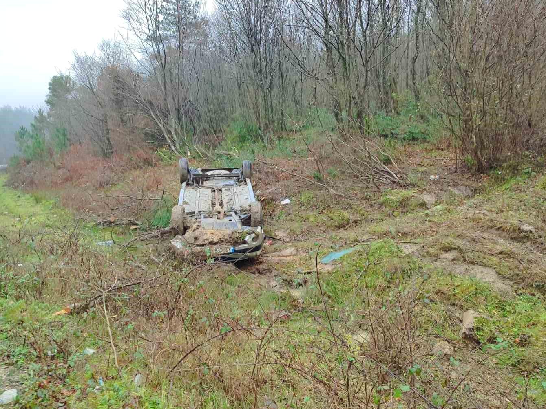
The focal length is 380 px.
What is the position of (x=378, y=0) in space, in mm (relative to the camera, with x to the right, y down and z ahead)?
(3457, -6750, 12712)

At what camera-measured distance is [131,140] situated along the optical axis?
2122 cm

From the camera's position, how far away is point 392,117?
12.9 metres

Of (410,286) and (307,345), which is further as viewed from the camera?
(410,286)

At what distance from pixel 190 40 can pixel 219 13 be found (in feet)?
6.56

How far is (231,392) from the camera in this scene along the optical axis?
3248 millimetres

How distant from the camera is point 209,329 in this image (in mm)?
4130

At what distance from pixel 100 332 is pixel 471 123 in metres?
8.45

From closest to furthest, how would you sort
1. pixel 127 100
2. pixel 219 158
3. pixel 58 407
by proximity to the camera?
pixel 58 407
pixel 219 158
pixel 127 100

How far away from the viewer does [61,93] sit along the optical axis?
34678mm

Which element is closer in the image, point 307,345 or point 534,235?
point 307,345

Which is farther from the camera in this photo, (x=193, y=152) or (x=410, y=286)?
(x=193, y=152)

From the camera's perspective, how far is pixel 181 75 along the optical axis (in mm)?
19307

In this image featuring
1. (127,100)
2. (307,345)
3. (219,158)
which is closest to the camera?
(307,345)

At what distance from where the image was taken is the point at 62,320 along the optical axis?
4304 mm

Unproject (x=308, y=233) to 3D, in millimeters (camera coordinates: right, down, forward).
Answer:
(794, 656, 8872)

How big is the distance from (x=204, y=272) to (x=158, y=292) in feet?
3.33

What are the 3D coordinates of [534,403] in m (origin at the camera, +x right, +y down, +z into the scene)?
(1.91, 1.45, 2.94)

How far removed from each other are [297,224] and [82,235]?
484cm

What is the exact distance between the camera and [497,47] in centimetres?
800

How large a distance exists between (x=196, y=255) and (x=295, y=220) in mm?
3677

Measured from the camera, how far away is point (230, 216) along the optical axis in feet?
26.0

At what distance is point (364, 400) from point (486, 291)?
2664 mm
